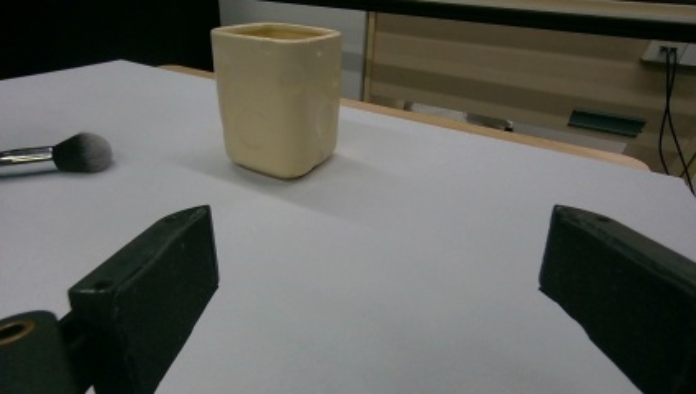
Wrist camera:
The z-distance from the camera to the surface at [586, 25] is 917mm.
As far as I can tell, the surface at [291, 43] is 235mm from the camera.
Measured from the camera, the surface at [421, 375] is 157mm away.
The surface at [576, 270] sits 82mm from the camera.
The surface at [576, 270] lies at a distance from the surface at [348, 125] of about 350mm.
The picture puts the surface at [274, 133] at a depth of 268mm.
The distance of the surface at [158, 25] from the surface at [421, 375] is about 1712mm.
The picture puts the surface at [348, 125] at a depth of 414mm.
